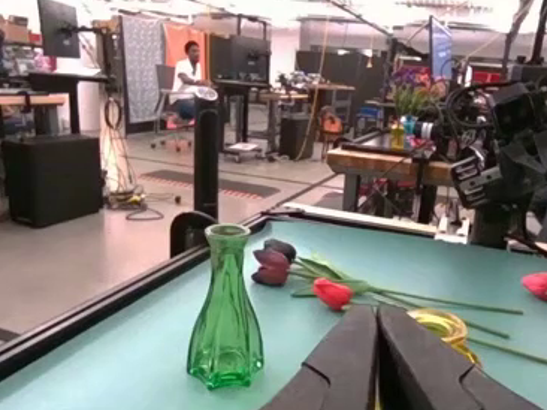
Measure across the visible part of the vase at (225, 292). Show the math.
Actual size ≈ 13.5 cm
Edge pixels: (225, 225), (225, 386)
Size in pixels = 386 − 225 = 161 px
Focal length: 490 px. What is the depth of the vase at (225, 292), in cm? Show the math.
Depth = focal length × actual size / size in pixels = 490 × 13.5 / 161 = 41.1 cm
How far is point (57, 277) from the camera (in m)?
2.64
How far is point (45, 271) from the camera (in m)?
2.69
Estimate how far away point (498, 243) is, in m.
0.75
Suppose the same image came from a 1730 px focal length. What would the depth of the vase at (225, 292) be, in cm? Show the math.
Depth = focal length × actual size / size in pixels = 1730 × 13.5 / 161 = 145.1 cm
